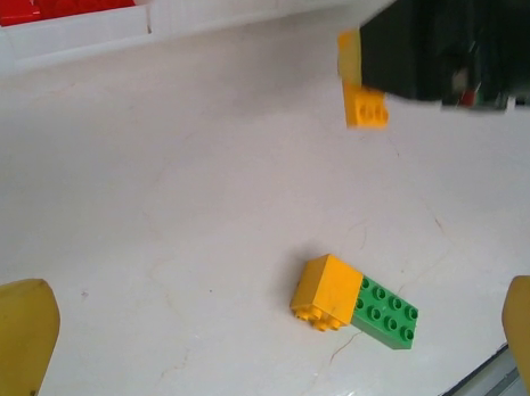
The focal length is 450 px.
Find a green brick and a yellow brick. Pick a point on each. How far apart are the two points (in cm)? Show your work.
Green brick: at (383, 316), depth ≈ 33.0 cm
Yellow brick: at (325, 297), depth ≈ 30.2 cm
Gap in the image plane ≈ 5.3 cm
Depth gap = 33.0 - 30.2 = 2.8 cm
Straight-line distance = sqrt(gap in the image plane^2 + depth gap^2) = sqrt(5.3^2 + 2.8^2) = 6.0 cm
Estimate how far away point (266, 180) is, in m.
0.35
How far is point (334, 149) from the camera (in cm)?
39.8
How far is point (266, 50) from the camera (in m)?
0.41
